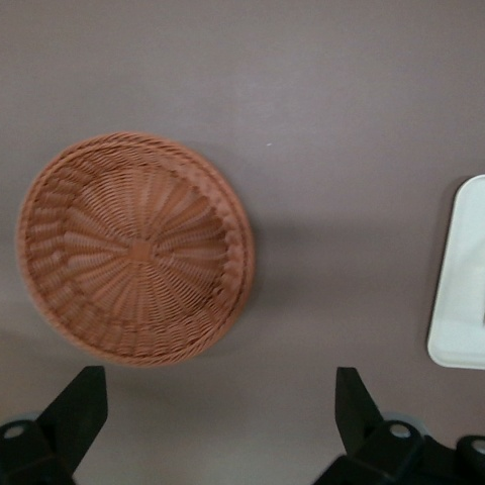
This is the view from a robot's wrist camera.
Quick check: width of the basket?
A: 29.0 centimeters
B: 18.6 centimeters
C: 45.4 centimeters
Answer: A
How far off is the basket from whoever took this picture?
A: 52.5 centimeters
B: 104.2 centimeters
Answer: A
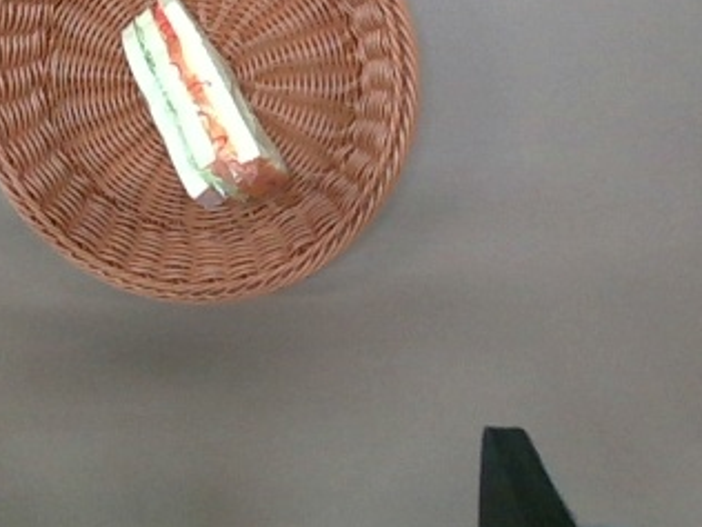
Quick check: width of the sandwich?
A: 5.6 centimeters
B: 13.1 centimeters
C: 8.6 centimeters
Answer: A
How far off is the sandwich from whoever took this picture?
A: 96.9 centimeters
B: 13.4 centimeters
C: 25.9 centimeters
D: 50.1 centimeters
Answer: D
